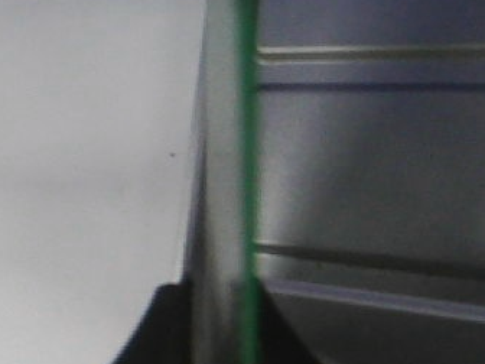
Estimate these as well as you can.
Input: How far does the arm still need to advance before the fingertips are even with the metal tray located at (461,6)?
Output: 55 mm.
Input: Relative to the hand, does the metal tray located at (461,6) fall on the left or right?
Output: Right.
